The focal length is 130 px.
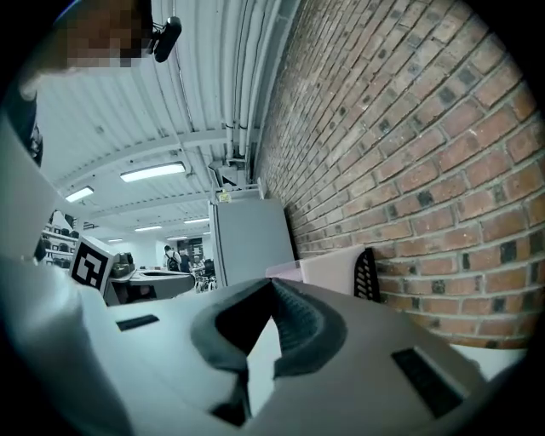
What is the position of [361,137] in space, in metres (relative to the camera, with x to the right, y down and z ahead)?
(0.306, -0.270, 0.345)

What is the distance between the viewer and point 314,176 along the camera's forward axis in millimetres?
652

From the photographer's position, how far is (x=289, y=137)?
2.745 feet

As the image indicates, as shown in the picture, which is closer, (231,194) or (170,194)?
(231,194)

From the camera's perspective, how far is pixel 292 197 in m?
0.953

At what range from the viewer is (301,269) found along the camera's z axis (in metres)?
0.352

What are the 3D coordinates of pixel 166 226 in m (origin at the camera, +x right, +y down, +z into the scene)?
(-3.578, 0.357, 3.649)

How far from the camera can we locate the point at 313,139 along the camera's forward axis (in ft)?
1.945

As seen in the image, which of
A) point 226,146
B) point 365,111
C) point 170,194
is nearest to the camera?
point 365,111

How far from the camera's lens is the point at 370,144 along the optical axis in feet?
1.062

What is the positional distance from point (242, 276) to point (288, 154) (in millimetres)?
912

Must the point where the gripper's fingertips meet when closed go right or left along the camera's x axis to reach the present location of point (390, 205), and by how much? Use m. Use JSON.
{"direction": "right", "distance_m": 0.359}

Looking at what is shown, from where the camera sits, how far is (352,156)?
15.91 inches

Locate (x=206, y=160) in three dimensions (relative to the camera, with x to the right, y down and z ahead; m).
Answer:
(-1.232, -1.058, 2.165)

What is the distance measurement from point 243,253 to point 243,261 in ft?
0.164

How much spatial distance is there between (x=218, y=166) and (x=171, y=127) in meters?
0.985

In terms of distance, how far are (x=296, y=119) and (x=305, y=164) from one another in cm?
31.5

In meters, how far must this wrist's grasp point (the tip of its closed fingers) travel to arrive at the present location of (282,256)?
0.800

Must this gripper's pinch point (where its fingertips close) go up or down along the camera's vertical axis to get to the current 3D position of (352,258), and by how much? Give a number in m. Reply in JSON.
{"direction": "down", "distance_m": 0.081}

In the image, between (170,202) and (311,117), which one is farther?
(170,202)

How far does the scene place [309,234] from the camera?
78.2 cm

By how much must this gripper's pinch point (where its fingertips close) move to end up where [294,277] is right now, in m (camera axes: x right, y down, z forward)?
(0.092, 0.178, 0.350)

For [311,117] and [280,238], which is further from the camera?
[280,238]

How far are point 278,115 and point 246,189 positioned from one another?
0.918 meters

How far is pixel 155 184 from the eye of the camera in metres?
2.294

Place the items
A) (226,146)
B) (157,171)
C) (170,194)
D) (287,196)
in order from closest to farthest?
(287,196) < (157,171) < (226,146) < (170,194)

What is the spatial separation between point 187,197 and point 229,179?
1650mm
